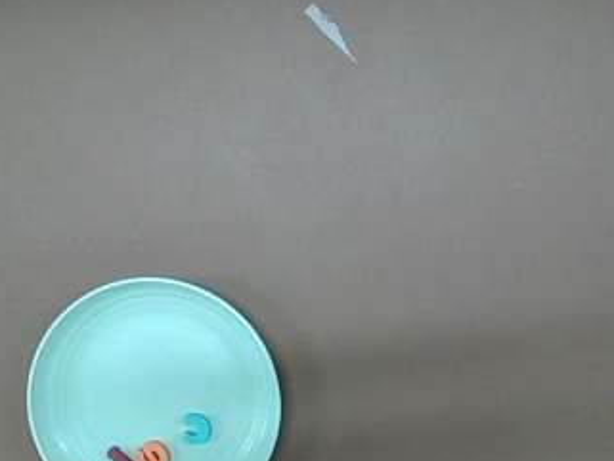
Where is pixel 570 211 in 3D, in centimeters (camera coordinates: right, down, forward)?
(20.1, -1.4, 56.9)

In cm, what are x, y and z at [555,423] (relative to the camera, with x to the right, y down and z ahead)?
(19.6, 15.2, 57.1)

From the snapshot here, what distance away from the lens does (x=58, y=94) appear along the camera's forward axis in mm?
584

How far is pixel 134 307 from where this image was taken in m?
0.575

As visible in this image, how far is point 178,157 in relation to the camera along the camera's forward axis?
1.906 feet

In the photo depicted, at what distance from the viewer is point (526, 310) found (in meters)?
0.571

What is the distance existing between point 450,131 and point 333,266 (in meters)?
0.135

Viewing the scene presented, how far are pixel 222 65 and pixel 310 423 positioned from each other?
0.286 metres

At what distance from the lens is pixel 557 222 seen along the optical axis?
0.569 m

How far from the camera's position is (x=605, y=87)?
56.6cm

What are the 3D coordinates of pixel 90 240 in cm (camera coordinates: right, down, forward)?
(-17.0, 0.8, 58.5)

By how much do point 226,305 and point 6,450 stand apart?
0.740ft

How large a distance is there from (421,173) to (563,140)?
0.356 ft

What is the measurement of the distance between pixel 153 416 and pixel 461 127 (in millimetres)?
329

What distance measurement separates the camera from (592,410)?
1.869ft

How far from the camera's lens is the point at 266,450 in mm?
556

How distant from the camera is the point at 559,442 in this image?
57.1cm

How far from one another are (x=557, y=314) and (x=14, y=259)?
0.429m
